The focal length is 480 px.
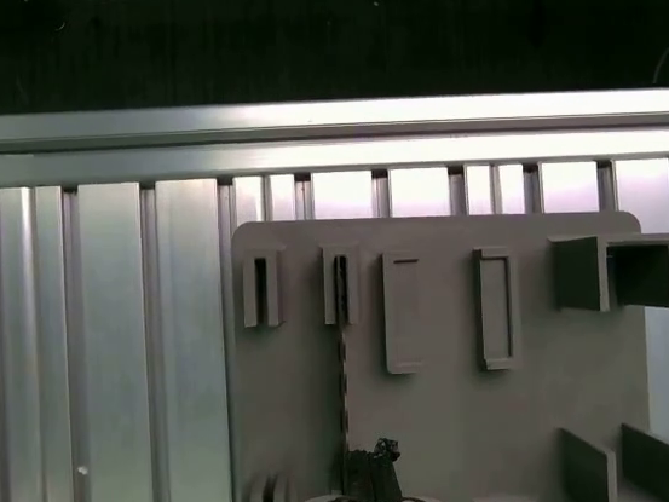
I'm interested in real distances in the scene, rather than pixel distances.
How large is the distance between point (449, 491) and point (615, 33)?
1.174 metres

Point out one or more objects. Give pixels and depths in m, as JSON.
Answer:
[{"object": "memory stick", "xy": [340, 365], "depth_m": 0.229}]

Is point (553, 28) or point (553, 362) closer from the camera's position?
point (553, 362)

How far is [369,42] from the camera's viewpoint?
3.463 ft

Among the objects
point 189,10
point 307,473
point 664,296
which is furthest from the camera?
point 189,10

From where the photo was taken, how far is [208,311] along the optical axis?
241 mm

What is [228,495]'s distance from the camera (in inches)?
9.33

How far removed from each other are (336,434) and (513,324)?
10.1 cm

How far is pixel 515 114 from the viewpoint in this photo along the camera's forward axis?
25.1 centimetres

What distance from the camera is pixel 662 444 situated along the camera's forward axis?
0.213 metres

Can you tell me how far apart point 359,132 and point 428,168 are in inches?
1.59

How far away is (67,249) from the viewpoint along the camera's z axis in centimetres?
24.1

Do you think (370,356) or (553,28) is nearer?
(370,356)

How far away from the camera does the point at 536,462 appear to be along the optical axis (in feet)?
0.777

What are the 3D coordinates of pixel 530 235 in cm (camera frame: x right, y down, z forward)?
(9.9, -0.8, 24.3)

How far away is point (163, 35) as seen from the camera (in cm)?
103.1

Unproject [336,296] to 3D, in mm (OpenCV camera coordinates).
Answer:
(1, 21, 215)

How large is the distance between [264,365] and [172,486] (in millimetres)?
78
